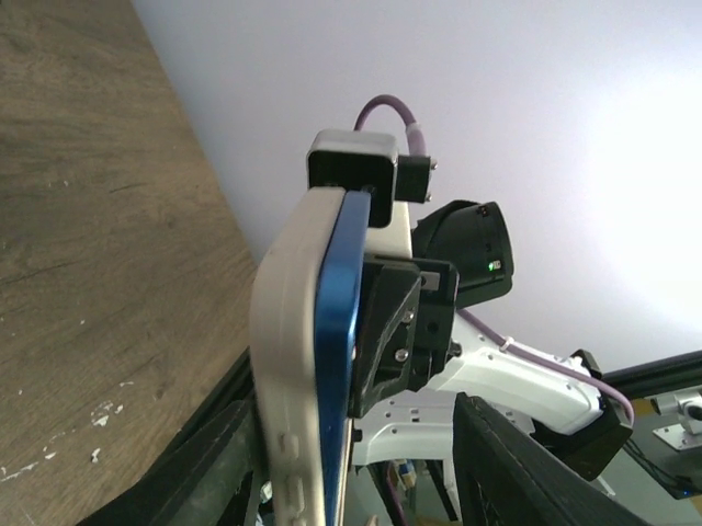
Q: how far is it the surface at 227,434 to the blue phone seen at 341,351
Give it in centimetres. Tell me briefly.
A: 2.4 cm
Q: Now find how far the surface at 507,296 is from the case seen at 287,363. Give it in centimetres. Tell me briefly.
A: Approximately 68.7 cm.
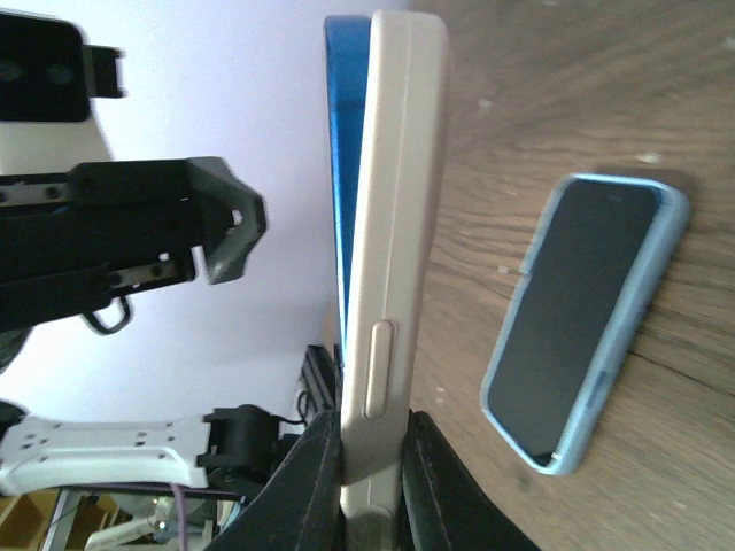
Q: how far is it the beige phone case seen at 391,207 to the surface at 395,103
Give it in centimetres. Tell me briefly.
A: 1.4 cm
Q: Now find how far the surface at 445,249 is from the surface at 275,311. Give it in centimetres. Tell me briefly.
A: Approximately 46.6 cm.
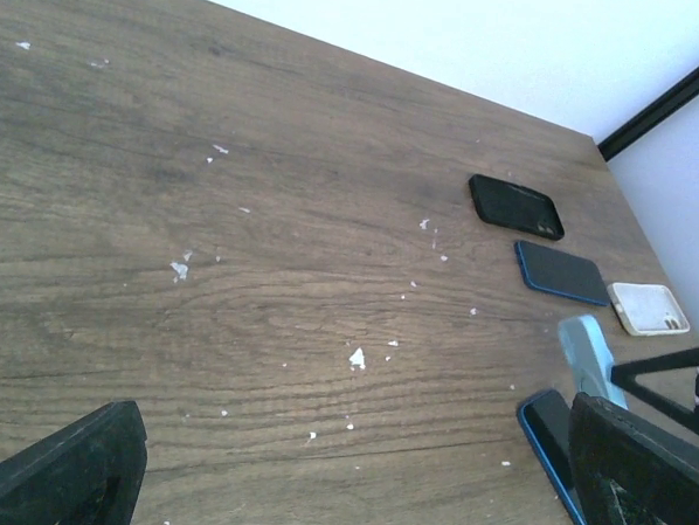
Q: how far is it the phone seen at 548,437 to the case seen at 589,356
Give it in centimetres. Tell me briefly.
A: 10.8 cm
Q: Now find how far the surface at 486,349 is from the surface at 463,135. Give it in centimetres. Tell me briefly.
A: Approximately 33.6 cm.
